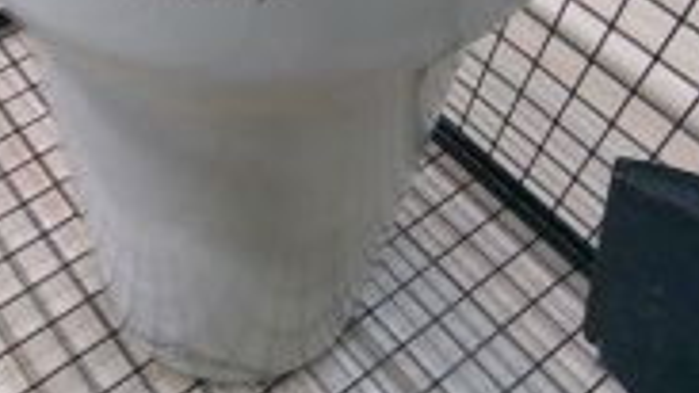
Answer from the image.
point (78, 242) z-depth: 24.7 centimeters
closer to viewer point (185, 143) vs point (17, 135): point (185, 143)
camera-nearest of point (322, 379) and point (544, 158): point (322, 379)
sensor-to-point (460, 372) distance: 24.5 centimeters
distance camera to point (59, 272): 24.0 centimeters
